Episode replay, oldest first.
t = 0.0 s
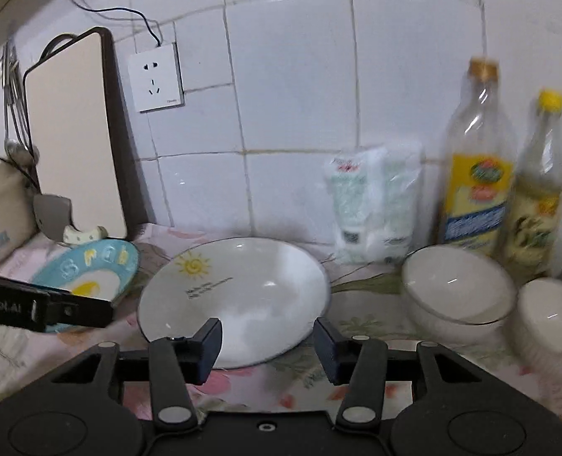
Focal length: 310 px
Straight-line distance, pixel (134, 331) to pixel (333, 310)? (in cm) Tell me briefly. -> Around 21.8 cm.
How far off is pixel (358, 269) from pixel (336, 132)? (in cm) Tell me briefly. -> About 17.0 cm apart.
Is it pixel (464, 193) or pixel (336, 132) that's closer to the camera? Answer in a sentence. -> That would be pixel (464, 193).
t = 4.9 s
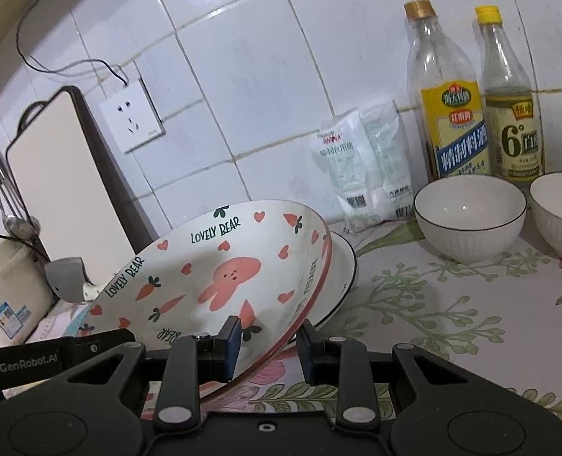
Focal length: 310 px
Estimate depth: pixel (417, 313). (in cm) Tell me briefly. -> About 24.7 cm from the camera.
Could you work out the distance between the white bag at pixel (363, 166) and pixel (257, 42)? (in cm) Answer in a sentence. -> That's roughly 20.6 cm.
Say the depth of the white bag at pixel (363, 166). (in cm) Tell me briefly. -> 36.1 cm from the camera.
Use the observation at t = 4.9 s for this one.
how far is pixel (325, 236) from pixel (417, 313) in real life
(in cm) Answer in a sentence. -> It comes to 14.3 cm.
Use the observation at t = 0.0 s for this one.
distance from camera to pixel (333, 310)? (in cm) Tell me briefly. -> Roughly 31.9 cm from the viewpoint.
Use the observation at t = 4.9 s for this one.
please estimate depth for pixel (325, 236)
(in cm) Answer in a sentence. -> It's roughly 16.4 cm from the lens.
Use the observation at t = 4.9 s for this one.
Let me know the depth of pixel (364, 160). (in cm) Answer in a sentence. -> The camera is 36.0 cm from pixel (364, 160).
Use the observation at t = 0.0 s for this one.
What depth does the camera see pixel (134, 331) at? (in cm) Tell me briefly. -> Approximately 30.2 cm.
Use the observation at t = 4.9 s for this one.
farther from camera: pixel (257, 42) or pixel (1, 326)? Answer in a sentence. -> It's pixel (1, 326).
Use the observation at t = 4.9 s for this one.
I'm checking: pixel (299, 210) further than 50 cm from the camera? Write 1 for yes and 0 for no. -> 0
